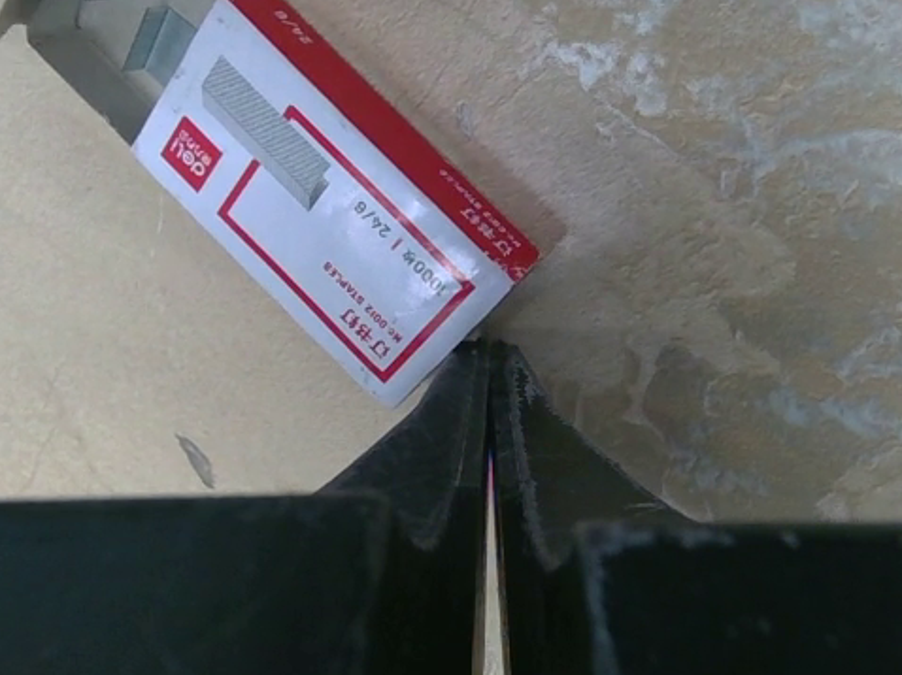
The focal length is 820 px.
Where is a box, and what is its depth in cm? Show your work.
Location: (268, 138)
Endpoints: (180, 201), (327, 42)
Apparent span = √((327 − 180)² + (201 − 42)²) = 217 px
Physical span ≈ 3.9 cm
Distance from the camera = focal length × physical span / apparent span = 820 × 3.9 / 217 = 14.7 cm
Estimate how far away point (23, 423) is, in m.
0.208
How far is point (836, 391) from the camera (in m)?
0.131
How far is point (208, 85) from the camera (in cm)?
13.8
